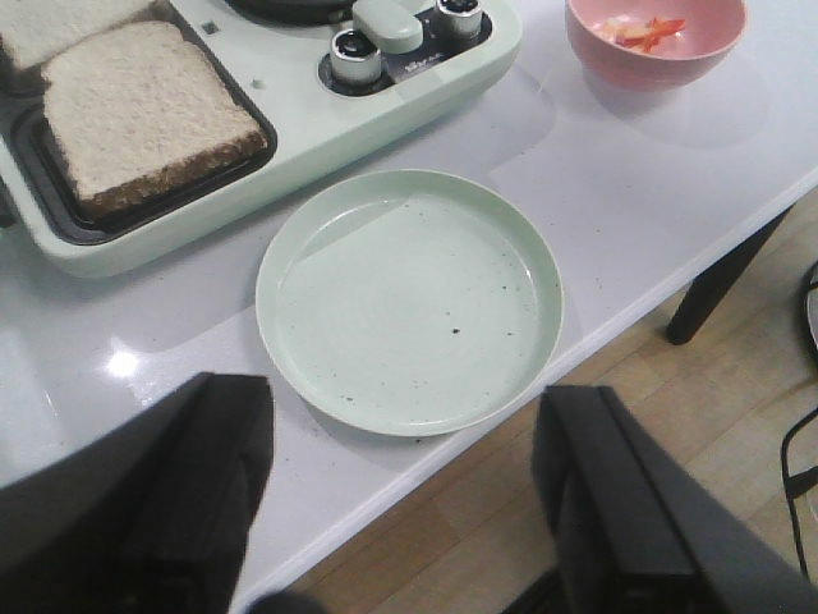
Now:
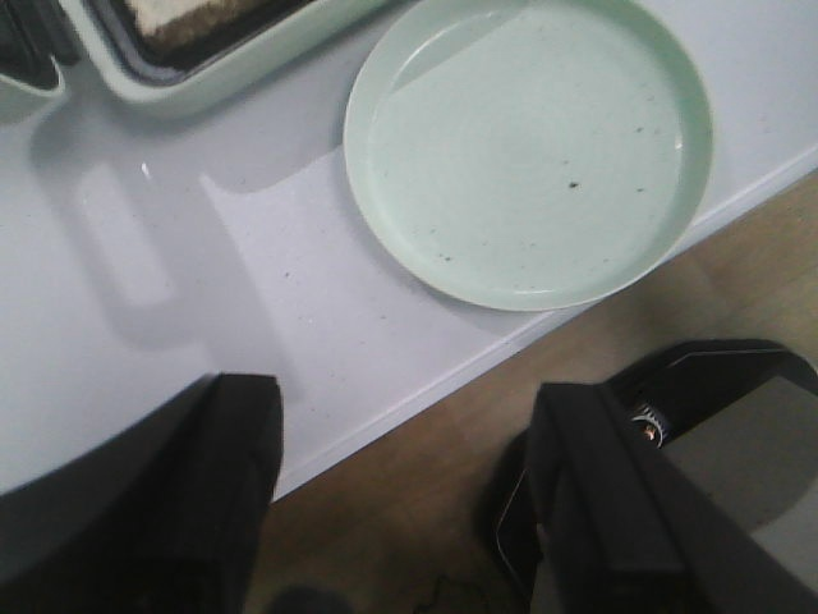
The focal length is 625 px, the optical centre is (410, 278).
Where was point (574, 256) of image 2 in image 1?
[461, 391]
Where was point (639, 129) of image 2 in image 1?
[504, 288]
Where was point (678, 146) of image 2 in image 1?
[535, 299]
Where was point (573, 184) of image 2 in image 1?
[455, 331]
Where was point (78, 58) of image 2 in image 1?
[13, 221]
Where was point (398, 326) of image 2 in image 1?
[302, 466]
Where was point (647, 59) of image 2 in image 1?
[504, 236]
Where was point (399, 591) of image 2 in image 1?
out of view
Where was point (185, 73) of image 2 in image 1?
[113, 235]
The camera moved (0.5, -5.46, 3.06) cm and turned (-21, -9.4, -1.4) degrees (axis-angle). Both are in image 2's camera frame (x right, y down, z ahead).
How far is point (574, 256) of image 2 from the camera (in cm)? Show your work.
Same point in image 1: (461, 391)
Lens distortion: small
With the camera's turn undone = (461, 391) rotated by (21, 9.4, 1.4) degrees = (568, 161)
Parallax in y = 161 - 256 = -95 px
Pixels from centre = 161 - 278 = -117 px
Depth = (focal length * move down - pixels from centre * move ahead) / parallax = (625 * (-5.46) - (-117) * 3.06) / (-95) = (-3412.5 - (-358.02)) / (-95) = -3054.48 / (-95) = 32.2 cm
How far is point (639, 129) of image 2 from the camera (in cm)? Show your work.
Same point in image 1: (504, 288)
Lens distortion: small
With the camera's turn undone = (504, 288) rotated by (21, 9.4, 1.4) degrees = (626, 48)
Parallax in y = 48 - 129 = -81 px
Pixels from centre = 48 - 278 = -230 px
Depth = (focal length * move down - pixels from centre * move ahead) / parallax = (625 * (-5.46) - (-230) * 3.06) / (-81) = (-3412.5 - (-703.8)) / (-81) = -2708.7 / (-81) = 33.4 cm
